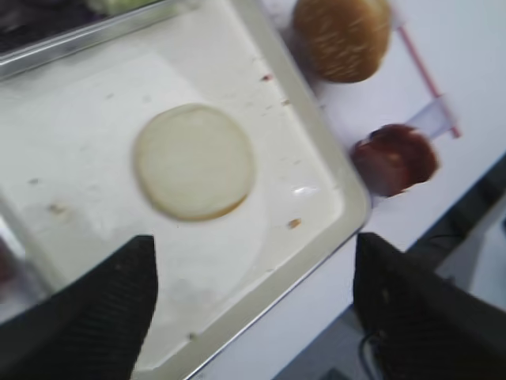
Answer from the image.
### Please state the horizontal and vertical adjustment that aligns the gripper's axis with the tray at <74, 112>. Answer in a sentence.
The alignment correction needed for the tray at <74, 112> in the tool frame is 0.124 meters left and 0.009 meters up.

### Still short of the tray at <74, 112> after the jaws advance 0.2 meters straight ahead?
No

